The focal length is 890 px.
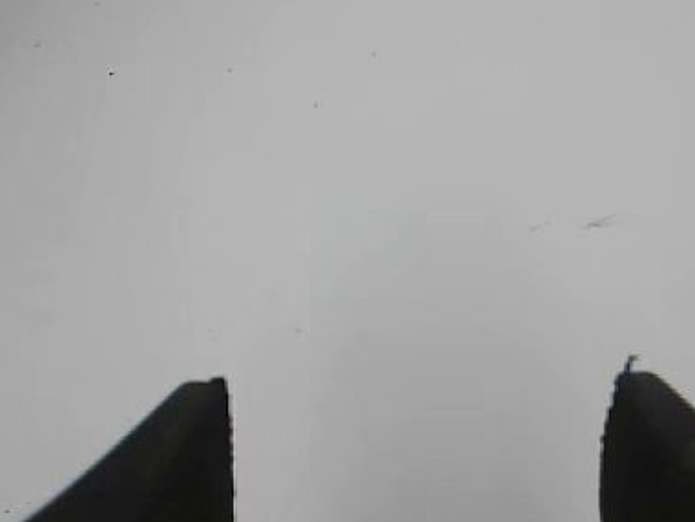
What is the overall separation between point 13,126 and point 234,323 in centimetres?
12.9

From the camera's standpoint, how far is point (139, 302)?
12.91 inches

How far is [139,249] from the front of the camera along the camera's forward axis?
33.9 centimetres

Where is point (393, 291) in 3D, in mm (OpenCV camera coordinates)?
(17, 11, 325)

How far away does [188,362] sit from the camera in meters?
0.32

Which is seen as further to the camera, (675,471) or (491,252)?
(491,252)

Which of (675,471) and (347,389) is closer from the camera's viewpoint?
(675,471)

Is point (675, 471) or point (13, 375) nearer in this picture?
point (675, 471)

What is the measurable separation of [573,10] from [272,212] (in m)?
0.16

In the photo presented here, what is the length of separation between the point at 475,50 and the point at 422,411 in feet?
0.54

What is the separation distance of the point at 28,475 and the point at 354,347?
0.368 ft

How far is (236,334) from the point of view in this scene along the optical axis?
32.0 cm

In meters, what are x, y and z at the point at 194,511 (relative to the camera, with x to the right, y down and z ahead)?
(-0.017, 0.028, 0.102)

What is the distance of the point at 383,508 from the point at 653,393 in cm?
19.1

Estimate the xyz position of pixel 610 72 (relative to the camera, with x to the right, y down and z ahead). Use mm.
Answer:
(111, -80, 371)

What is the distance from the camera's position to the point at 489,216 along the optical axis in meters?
0.34

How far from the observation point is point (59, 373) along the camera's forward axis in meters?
0.32

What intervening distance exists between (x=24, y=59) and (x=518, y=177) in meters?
0.21

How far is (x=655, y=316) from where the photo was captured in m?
0.32

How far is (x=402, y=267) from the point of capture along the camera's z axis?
1.081 ft

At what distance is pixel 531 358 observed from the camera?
1.016 feet
